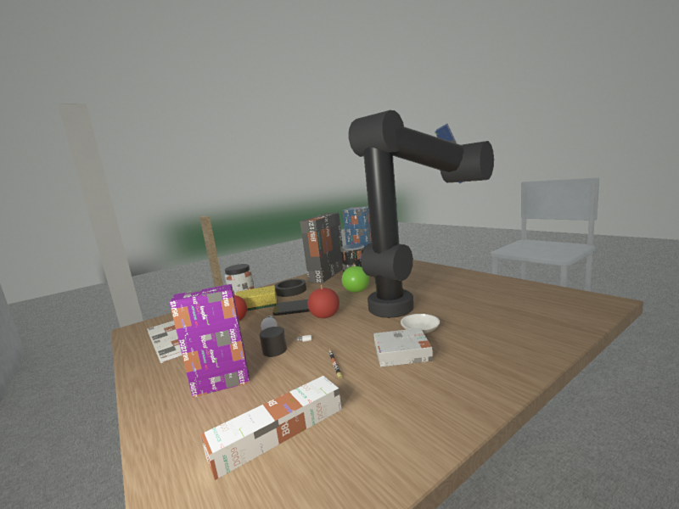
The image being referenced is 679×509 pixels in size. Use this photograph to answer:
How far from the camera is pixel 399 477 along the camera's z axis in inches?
14.53

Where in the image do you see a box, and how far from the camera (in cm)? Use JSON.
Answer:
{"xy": [269, 425], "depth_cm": 42.2}

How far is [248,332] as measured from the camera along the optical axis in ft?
2.54

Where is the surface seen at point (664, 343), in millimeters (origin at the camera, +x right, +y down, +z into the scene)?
(1669, 460, 1744)

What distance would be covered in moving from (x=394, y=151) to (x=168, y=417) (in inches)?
24.41

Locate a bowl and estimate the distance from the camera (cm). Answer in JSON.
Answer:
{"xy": [420, 322], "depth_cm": 71.6}

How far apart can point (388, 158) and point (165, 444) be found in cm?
62.2

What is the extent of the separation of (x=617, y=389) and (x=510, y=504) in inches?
32.22

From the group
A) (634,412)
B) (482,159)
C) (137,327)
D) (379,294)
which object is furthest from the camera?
(634,412)

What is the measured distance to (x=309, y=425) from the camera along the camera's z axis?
17.98 inches

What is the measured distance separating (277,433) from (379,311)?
392mm

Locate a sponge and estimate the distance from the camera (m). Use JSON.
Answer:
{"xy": [259, 297], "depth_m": 0.910}

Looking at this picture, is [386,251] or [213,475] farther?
[386,251]

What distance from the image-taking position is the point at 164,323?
86.4 centimetres

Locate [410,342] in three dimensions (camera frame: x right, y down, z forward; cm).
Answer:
(12.5, 15.5, 59.8)

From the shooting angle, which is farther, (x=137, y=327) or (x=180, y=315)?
(x=137, y=327)

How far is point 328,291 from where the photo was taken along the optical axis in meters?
0.79

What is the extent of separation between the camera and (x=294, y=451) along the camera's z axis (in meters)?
0.42

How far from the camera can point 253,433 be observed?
0.41 m

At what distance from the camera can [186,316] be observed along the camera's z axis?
20.77 inches
